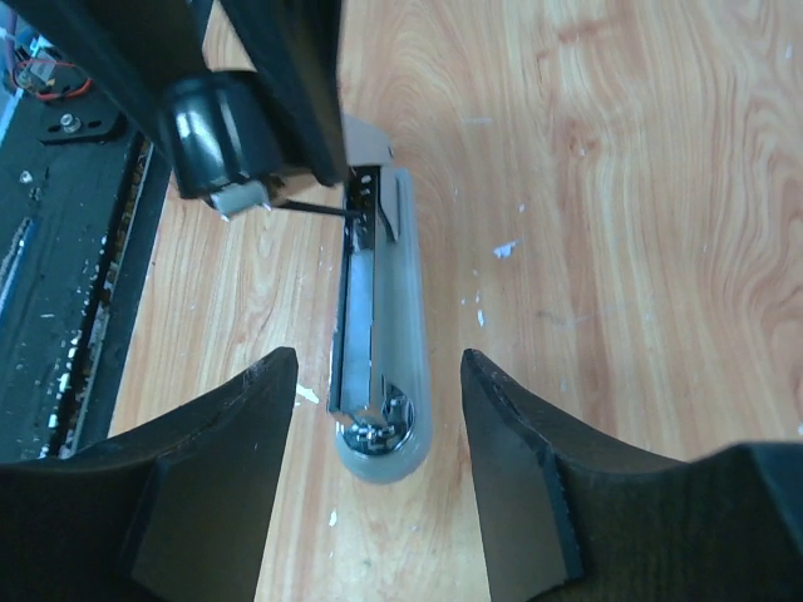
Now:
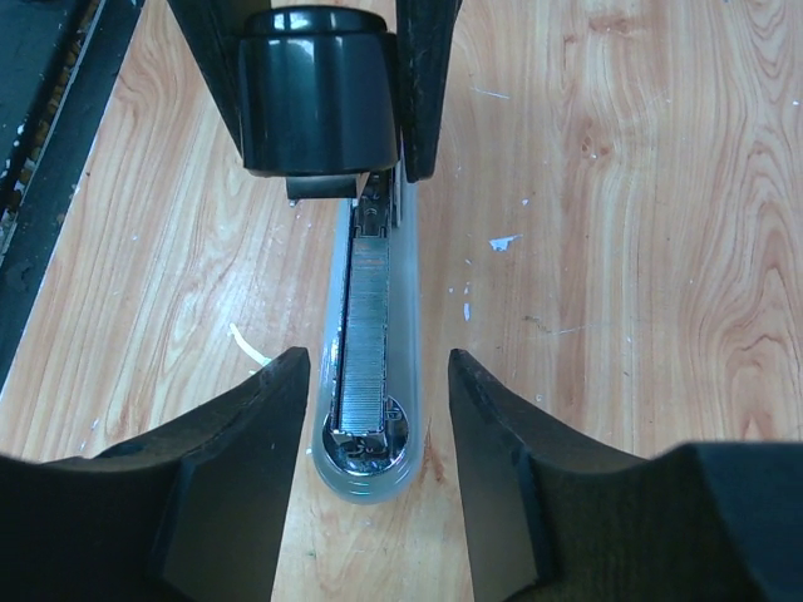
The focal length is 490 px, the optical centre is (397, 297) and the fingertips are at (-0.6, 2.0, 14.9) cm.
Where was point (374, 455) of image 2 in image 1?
[384, 438]
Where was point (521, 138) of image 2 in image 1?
[509, 152]
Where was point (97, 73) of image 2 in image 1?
[156, 184]
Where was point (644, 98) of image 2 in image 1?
[624, 88]
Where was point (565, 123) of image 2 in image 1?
[549, 129]
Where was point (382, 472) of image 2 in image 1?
[391, 451]
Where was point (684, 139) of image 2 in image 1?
[672, 115]
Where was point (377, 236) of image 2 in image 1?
[368, 248]
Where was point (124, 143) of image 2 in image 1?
[178, 233]
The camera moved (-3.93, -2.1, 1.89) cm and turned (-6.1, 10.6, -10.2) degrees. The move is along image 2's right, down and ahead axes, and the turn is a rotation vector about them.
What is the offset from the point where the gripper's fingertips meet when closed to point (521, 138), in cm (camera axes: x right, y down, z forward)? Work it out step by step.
Same point in image 1: (509, 152)
Lens distortion: small
Corrected for the turn = (509, 152) rotated by (6.1, -10.6, 10.2) degrees = (448, 113)
Parallax in x = 448 − 521 = -73 px
Pixels from centre = 448 − 397 = 51 px
Depth = (focal length × move right − pixels from centre × move ahead) ÷ parallax = (490 × (-3.93) − 51 × 1.89) ÷ (-73) = (-1925.7 − 96.39) ÷ (-73) = -2022.09 ÷ (-73) = 27.7 cm
Right of the camera = (x − centre x) × depth ÷ focal length = (521 − 397) × 27.7 ÷ 490 = 7.0 cm
Down from the camera = (y − centre y) × depth ÷ focal length = (138 − 297) × 27.7 ÷ 490 = -9.0 cm
Offset = (right, down, depth) − fingertips = (7.0, -9.0, 27.7) − (-0.6, 2.0, 14.9) = (7.6, -11.0, 12.8) cm
Would the fingertips close on that exact spot? no
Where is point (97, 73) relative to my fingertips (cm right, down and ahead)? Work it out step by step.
Same point in image 1: (156, 184)
Lens distortion: small
Corrected for the turn = (156, 184) rotated by (6.1, -10.6, 10.2) degrees = (53, 53)
Parallax in x = 53 − 97 = -44 px
Pixels from centre = 53 − 397 = -344 px
Depth = (focal length × move right − pixels from centre × move ahead) ÷ parallax = (490 × (-3.93) − (-344) × 1.89) ÷ (-44) = (-1925.7 − (-650.16)) ÷ (-44) = -1275.54 ÷ (-44) = 29.0 cm
Right of the camera ≈ -18.0 cm
Down from the camera ≈ -13.5 cm
Offset = (right, down, depth) − fingertips = (-18.0, -13.5, 29.0) − (-0.6, 2.0, 14.9) = (-17.4, -15.5, 14.1) cm
Would the fingertips close on that exact spot? no
